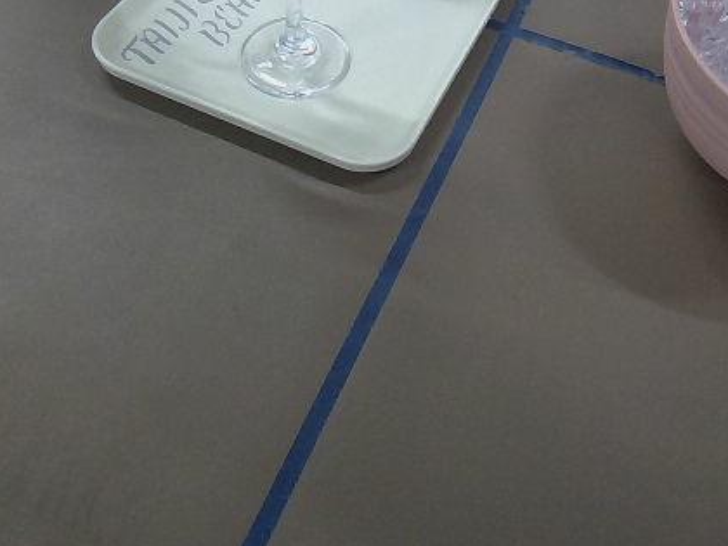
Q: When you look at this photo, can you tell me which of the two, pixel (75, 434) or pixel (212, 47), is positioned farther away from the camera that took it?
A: pixel (212, 47)
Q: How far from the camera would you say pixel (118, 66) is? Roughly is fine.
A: 501 mm
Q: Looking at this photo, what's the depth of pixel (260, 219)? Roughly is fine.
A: 459 mm
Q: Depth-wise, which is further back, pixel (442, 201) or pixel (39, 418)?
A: pixel (442, 201)
